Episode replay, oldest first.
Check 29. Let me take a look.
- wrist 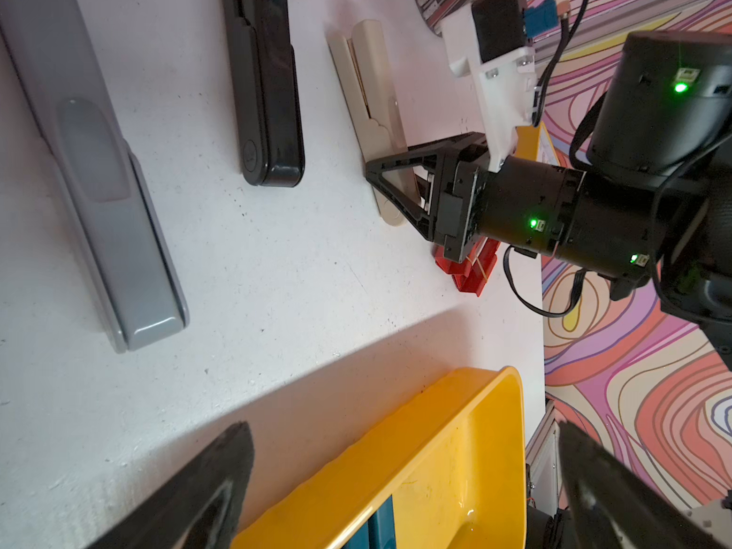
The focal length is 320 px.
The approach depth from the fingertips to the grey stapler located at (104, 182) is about 5.7 centimeters.
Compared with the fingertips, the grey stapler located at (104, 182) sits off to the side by 11.2 centimeters to the left.
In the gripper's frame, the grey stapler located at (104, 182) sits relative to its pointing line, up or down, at 6.0 centimeters up.
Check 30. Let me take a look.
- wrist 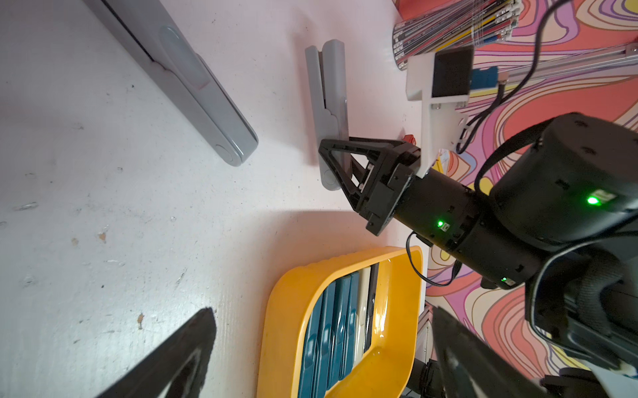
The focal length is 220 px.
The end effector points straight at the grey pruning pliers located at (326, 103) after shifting 0.7 centimeters to the right and 6.2 centimeters up.
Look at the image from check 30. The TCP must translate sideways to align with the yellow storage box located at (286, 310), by 3.0 centimeters to the left.
